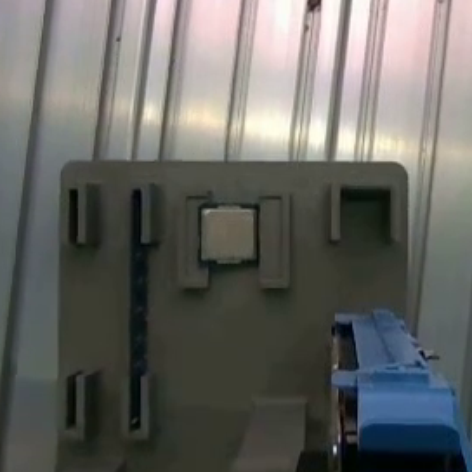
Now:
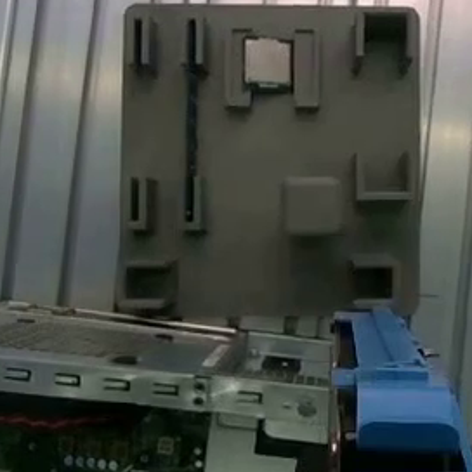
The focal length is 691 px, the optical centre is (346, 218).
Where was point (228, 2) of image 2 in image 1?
[182, 155]
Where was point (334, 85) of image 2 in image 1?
[306, 258]
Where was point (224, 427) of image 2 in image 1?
out of view
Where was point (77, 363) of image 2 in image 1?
out of view
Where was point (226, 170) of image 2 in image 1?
[181, 357]
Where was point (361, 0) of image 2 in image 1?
[340, 151]
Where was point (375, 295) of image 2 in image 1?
out of view
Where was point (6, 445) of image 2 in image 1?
out of view
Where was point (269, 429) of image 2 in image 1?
out of view
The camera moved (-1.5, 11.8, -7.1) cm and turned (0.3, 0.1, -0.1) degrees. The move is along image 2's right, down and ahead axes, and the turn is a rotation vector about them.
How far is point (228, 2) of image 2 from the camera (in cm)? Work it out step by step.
In image 1: (182, 155)
Lens distortion: small
Corrected for the turn = (182, 155) rotated by (-0.3, -0.1, 0.1) degrees = (181, 158)
Parallax in y = 158 - 2 = 156 px
Pixels from centre = 158 - 218 = -60 px
Depth = (focal length · move down - pixels from centre · move ahead) / parallax = (691 · 11.8 - (-60) · (-7.1)) / 156 = (8153.8 - 426) / 156 = 7727.8 / 156 = 49.5 cm
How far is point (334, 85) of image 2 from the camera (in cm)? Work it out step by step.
In image 1: (306, 258)
Lens distortion: small
Corrected for the turn = (306, 258) rotated by (-0.3, -0.1, 0.1) degrees = (305, 262)
Parallax in y = 262 - 85 = 177 px
Pixels from centre = 262 - 218 = 44 px
Depth = (focal length · move down - pixels from centre · move ahead) / parallax = (691 · 11.8 - 44 · (-7.1)) / 177 = (8153.8 - (-312.4)) / 177 = 8466.2 / 177 = 47.8 cm
